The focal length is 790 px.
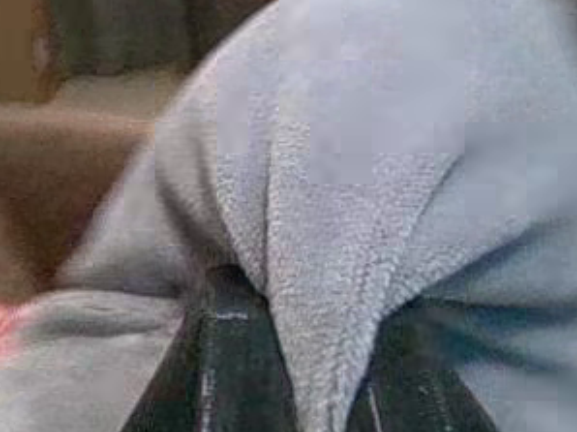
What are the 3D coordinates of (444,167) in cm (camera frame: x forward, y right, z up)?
(9.5, 1.8, 0.6)

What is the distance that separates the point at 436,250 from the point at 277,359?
0.088ft

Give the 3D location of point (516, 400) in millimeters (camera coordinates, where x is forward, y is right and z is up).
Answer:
(114, 32, -26)

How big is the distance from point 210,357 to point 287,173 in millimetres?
26

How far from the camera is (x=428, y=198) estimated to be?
0.299 ft

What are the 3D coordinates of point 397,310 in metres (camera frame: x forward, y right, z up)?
(0.081, 0.011, -0.010)

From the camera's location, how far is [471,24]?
12.3cm

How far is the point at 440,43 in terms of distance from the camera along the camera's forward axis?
0.115 meters

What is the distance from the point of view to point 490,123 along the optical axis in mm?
107

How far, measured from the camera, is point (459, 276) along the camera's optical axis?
0.098m

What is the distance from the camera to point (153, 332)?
0.140m

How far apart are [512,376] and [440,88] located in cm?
4.1

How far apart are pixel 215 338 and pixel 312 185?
22 millimetres

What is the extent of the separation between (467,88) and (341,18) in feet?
0.069

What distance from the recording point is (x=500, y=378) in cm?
11.1

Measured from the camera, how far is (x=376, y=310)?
0.077 m

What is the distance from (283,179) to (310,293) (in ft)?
0.052

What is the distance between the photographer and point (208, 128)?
0.342 ft
